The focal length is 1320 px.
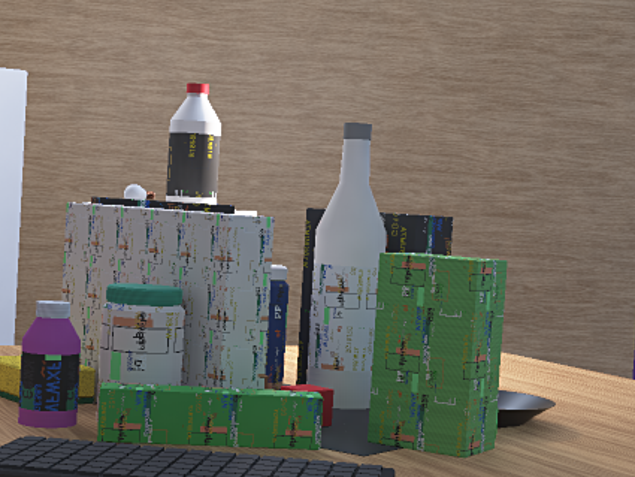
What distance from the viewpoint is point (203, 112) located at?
5.918 ft

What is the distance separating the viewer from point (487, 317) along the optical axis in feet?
3.82

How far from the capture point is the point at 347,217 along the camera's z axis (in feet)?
4.54

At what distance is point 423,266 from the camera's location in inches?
45.83

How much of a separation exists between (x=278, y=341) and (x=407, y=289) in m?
0.25

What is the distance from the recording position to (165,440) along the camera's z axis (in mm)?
1123

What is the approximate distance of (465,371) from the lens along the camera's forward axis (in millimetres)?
1142

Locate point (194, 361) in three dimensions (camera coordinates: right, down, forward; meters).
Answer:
(-0.111, 0.111, 1.195)

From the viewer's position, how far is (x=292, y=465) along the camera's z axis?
982mm

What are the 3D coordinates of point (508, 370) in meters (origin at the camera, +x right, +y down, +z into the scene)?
(0.267, 0.183, 1.833)

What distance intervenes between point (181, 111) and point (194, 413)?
75.9cm

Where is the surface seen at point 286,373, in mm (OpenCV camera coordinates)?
(-39, 169, 1653)

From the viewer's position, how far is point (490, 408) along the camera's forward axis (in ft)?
3.88

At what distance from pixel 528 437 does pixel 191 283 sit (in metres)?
0.36

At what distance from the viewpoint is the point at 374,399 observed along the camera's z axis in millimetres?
1188
